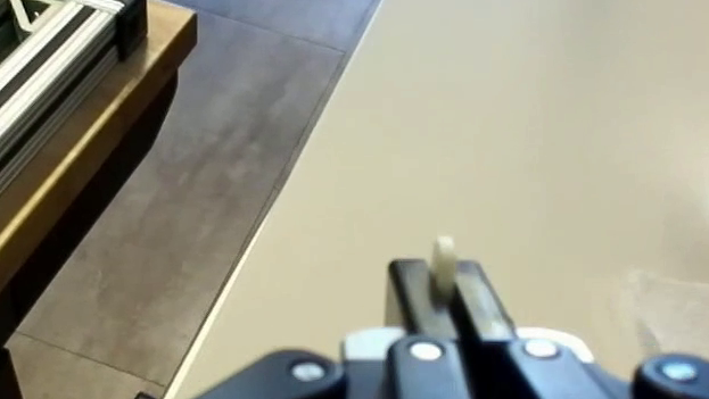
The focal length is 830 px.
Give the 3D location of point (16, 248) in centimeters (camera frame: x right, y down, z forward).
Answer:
(-19.3, 2.8, 46.0)

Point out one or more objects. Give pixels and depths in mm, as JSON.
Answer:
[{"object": "knife", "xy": [444, 266], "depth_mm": 165}]

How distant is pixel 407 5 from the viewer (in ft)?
1.549

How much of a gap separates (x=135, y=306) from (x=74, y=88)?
85.2 cm

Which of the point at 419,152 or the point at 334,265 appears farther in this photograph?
the point at 419,152

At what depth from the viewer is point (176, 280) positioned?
136.4 cm

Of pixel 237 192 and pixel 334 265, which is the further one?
pixel 237 192

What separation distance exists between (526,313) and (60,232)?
12.60 inches

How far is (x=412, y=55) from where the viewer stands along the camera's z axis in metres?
0.441

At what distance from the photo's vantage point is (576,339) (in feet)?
1.076

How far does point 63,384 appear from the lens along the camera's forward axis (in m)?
1.198

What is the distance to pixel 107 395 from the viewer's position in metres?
1.202

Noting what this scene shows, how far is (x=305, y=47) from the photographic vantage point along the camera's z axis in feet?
5.982

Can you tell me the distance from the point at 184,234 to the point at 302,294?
3.747 ft

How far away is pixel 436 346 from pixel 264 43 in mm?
1732

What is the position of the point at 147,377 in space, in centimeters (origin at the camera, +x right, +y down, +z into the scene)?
(-31.4, 27.1, 123.6)

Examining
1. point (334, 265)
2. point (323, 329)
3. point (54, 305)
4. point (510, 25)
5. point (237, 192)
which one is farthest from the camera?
point (237, 192)

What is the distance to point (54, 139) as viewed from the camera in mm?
502
